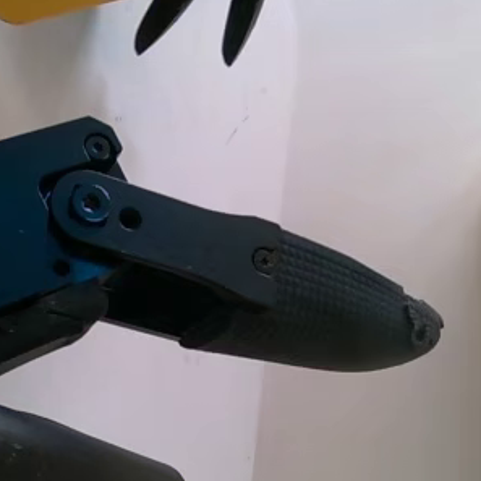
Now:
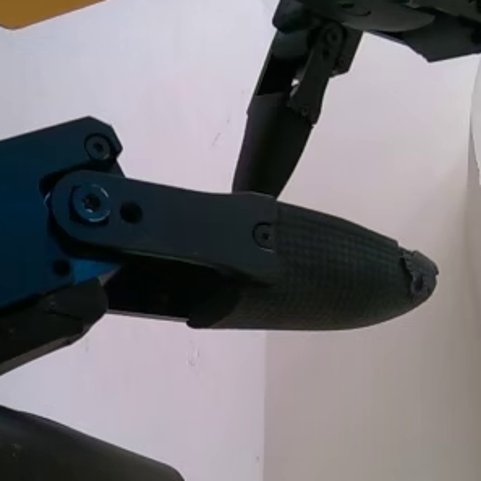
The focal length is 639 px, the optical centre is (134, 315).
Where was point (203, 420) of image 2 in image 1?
[195, 416]
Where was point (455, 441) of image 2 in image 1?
[450, 455]
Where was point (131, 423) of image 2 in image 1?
[121, 415]
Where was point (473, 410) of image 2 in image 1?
[471, 426]
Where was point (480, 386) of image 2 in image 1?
[480, 402]
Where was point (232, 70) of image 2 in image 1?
[253, 69]
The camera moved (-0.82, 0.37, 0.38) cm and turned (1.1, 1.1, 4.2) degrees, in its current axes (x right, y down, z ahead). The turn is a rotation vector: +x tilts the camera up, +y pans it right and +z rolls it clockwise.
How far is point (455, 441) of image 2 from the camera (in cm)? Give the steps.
In image 1: (450, 455)
Lens distortion: small
Corrected for the turn = (450, 455) rotated by (-1.1, -1.1, -4.2) degrees = (446, 444)
Shift in x = 446 - 455 = -9 px, too small to triangulate
Depth by eye ~ 70.0 cm
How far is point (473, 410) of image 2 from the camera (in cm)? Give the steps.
In image 1: (471, 426)
Lens distortion: small
Corrected for the turn = (471, 426) rotated by (-1.1, -1.1, -4.2) degrees = (464, 413)
Shift in x = 464 - 473 = -9 px, too small to triangulate
Depth by eye ~ 70.5 cm
